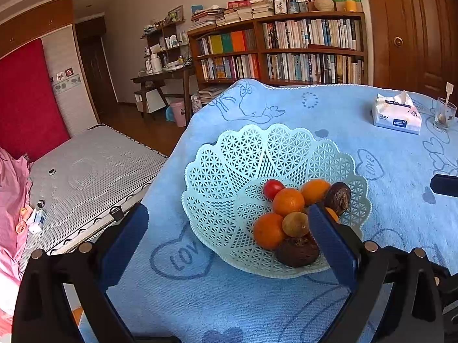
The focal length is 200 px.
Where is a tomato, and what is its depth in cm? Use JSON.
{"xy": [273, 187], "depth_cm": 23.7}
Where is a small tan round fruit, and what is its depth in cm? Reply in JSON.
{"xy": [294, 224], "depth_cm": 16.7}
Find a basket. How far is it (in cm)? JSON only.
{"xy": [224, 200], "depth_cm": 24.7}
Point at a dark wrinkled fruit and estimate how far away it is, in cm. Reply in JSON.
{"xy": [338, 197], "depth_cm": 18.7}
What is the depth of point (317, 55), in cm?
119.4
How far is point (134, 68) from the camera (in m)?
3.432
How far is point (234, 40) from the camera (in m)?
1.606
